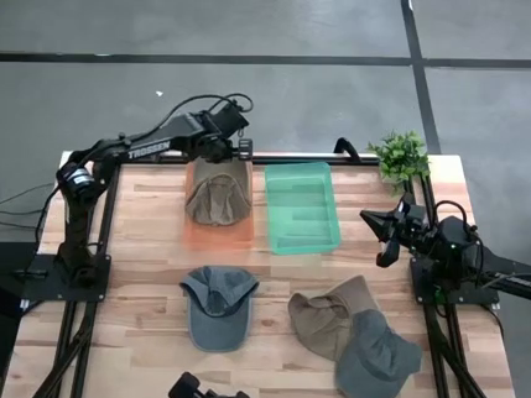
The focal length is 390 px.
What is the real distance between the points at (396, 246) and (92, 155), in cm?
64.3
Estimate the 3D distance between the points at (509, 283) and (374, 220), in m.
0.341
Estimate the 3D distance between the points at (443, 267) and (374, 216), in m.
0.204
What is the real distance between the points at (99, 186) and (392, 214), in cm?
62.1
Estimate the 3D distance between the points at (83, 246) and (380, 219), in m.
0.678
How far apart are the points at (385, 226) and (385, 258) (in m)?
0.075
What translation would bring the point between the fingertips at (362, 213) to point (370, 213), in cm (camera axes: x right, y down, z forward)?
1.8, 0.0, -0.8
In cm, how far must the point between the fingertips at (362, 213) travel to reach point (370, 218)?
2.5
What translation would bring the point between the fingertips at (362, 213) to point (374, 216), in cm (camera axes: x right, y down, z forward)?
2.4, 0.9, -1.5
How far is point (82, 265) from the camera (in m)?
0.916
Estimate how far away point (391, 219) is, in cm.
89.3
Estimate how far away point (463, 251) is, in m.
0.832
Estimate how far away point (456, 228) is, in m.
0.792
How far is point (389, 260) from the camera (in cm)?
84.1
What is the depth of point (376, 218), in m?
0.894
